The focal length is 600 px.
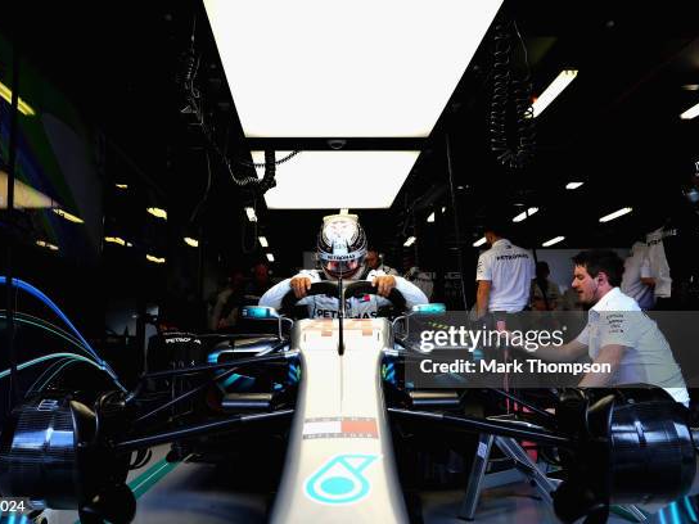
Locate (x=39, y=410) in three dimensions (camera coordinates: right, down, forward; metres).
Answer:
(-0.77, 0.37, 1.47)

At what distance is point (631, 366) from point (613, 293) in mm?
387

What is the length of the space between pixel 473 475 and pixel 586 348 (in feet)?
4.15

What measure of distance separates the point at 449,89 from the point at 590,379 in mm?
1988

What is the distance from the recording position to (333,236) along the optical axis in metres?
3.16

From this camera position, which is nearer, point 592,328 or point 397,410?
point 397,410

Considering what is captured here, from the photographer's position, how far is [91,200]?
3557mm

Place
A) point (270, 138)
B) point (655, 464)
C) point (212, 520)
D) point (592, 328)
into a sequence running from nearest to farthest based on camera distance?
1. point (655, 464)
2. point (212, 520)
3. point (592, 328)
4. point (270, 138)

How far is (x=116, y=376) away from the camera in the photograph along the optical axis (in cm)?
388

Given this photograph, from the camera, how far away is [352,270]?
3269 millimetres

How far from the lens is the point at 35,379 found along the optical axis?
8.87 feet

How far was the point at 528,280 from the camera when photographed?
4.92 m

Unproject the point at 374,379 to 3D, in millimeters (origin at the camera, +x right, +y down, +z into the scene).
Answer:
(75, 355, 1811)

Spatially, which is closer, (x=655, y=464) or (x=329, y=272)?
(x=655, y=464)

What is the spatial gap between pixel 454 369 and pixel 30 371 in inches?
77.9

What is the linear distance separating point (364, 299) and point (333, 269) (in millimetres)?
428

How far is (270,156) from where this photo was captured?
16.1ft

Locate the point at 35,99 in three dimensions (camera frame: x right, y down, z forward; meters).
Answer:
(-1.48, -0.77, 2.79)

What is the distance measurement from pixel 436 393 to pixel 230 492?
130 centimetres

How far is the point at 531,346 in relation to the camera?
4.30 meters

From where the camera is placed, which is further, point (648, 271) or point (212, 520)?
point (648, 271)

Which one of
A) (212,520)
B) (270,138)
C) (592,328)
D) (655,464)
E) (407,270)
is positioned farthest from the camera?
(407,270)

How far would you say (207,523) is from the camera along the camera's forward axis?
2.44 metres
